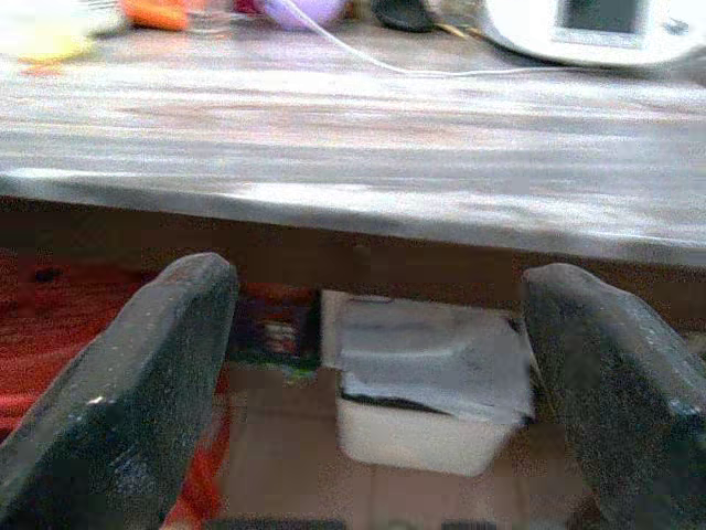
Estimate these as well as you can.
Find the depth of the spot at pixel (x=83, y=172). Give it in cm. 28.3
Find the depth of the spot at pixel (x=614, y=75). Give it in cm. 57.5
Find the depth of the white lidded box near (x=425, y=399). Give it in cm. 74.3
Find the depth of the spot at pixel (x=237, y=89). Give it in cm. 43.6
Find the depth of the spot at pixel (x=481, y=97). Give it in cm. 45.9
